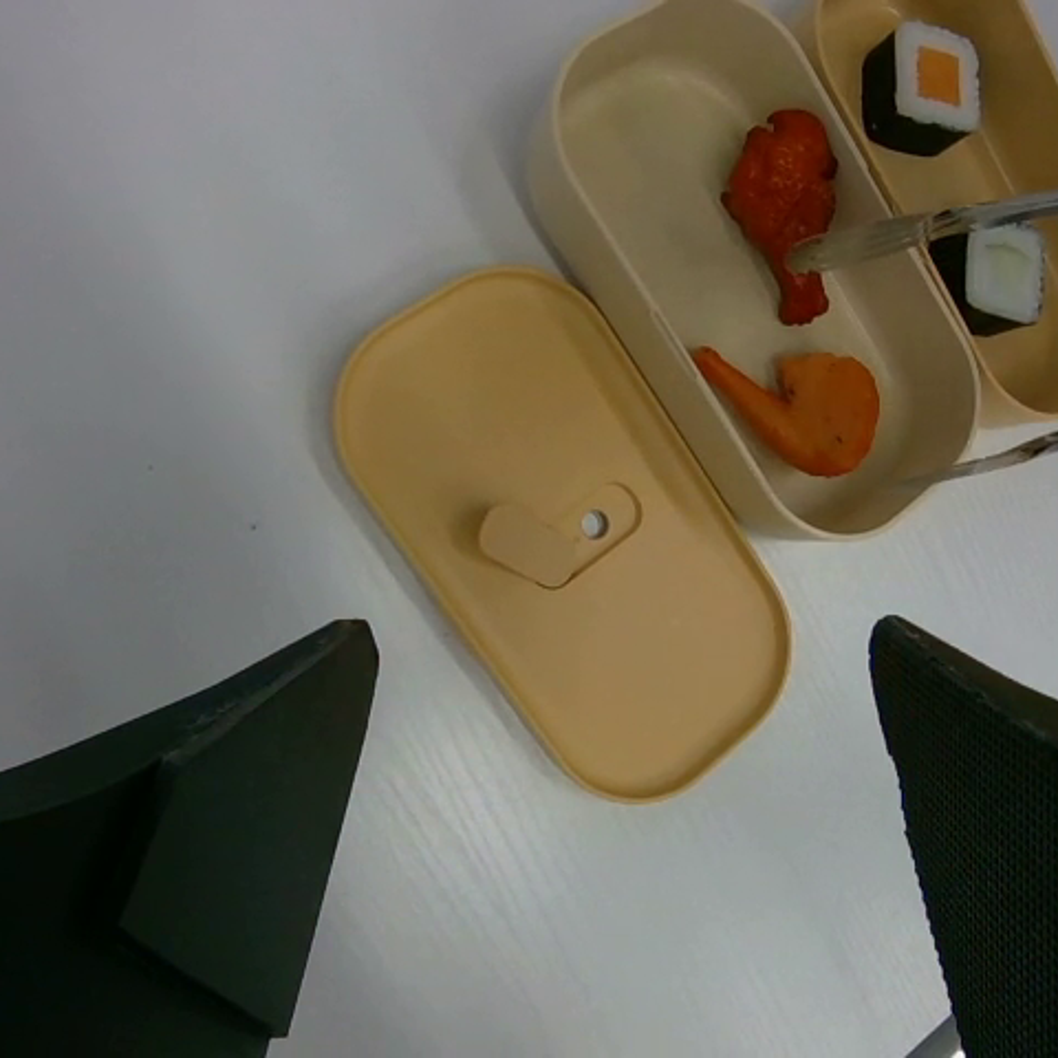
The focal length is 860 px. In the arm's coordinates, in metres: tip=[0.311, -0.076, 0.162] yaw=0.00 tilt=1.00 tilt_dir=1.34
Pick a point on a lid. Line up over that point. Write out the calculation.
Lid: pixel (505, 439)
Spot straight below the gripper: (477, 626)
Offset right in the image ≈ 0.009 m
Offset up in the image ≈ 0.062 m
Image right, in the arm's axes = (cos(yaw), sin(yaw)) = (cos(0.00), sin(0.00)) = (1.000, 0.000)
Image up, in the arm's axes = (-sin(yaw), cos(yaw)) = (0.000, 1.000)
Move = offset right × image right + offset up × image up = 0.009 × (1.000, 0.000) + 0.062 × (0.000, 1.000) = (0.009, 0.062) m
New position = tip + move = (0.311, -0.076) + (0.009, 0.062) = (0.320, -0.014) m
Length of the move = √(0.009² + 0.062²) = 0.063 m
Lined up before moving (within 0.02 m)? 0.063 ≥ 0.02, so no
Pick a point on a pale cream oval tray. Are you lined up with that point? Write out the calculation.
Pale cream oval tray: pixel (1050, 369)
Spot straight below the gripper: (477, 626)
Offset right in the image ≈ 0.246 m
Offset up in the image ≈ 0.107 m
Image right, in the arm's axes = (cos(yaw), sin(yaw)) = (cos(0.00), sin(0.00)) = (1.000, 0.000)
Image up, in the arm's axes = (-sin(yaw), cos(yaw)) = (0.000, 1.000)
Move = offset right × image right + offset up × image up = 0.246 × (1.000, 0.000) + 0.107 × (0.000, 1.000) = (0.246, 0.107) m
New position = tip + move = (0.311, -0.076) + (0.246, 0.107) = (0.557, 0.031) m
Length of the move = √(0.246² + 0.107²) = 0.268 m
Lined up (within 0.02 m)? 0.268 ≥ 0.02, so no
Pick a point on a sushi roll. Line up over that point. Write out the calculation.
Sushi roll: pixel (922, 71)
Spot straight below the gripper: (477, 626)
Offset right in the image ≈ 0.166 m
Offset up in the image ≈ 0.211 m
Image right, in the arm's axes = (cos(yaw), sin(yaw)) = (cos(0.00), sin(0.00)) = (1.000, 0.000)
Image up, in the arm's axes = (-sin(yaw), cos(yaw)) = (0.000, 1.000)
Move = offset right × image right + offset up × image up = 0.166 × (1.000, 0.000) + 0.211 × (0.000, 1.000) = (0.166, 0.211) m
New position = tip + move = (0.311, -0.076) + (0.166, 0.211) = (0.477, 0.135) m
Length of the move = √(0.166² + 0.211²) = 0.268 m
Lined up before moving (within 0.02 m)? 0.268 ≥ 0.02, so no
